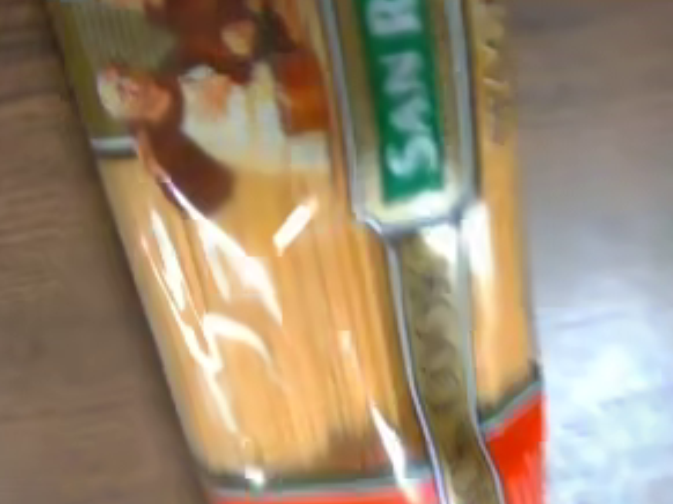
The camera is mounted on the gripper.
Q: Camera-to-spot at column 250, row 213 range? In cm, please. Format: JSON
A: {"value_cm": 13.7}
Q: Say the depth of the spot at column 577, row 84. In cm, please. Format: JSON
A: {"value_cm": 16.8}
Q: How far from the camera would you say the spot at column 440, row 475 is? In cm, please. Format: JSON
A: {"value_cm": 16.1}
